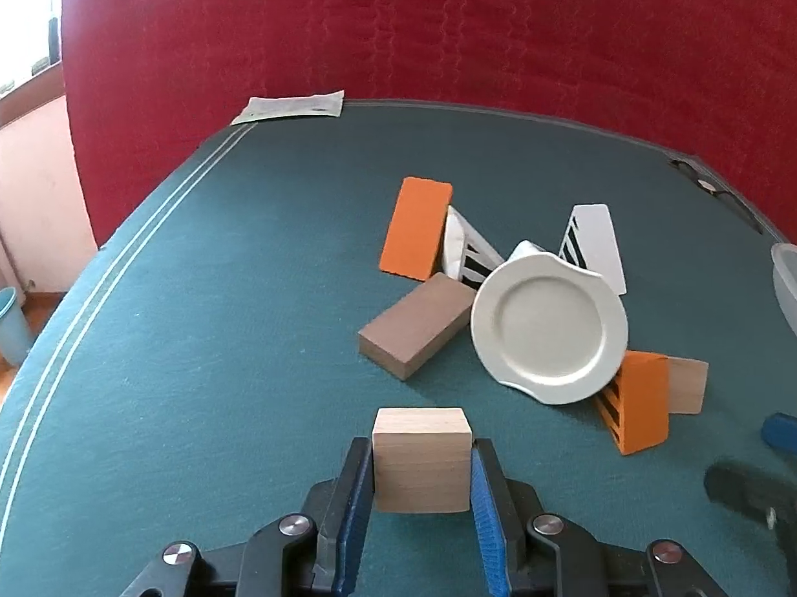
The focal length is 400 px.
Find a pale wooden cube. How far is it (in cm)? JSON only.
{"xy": [421, 460], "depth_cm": 11.5}
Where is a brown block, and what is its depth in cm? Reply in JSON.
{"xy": [414, 331], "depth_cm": 17.4}
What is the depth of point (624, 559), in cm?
6.7
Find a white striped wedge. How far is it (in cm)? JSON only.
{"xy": [591, 240], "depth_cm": 22.4}
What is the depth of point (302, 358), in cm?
17.7
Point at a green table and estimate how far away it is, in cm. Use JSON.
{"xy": [178, 344], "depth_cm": 17.5}
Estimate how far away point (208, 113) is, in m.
0.50
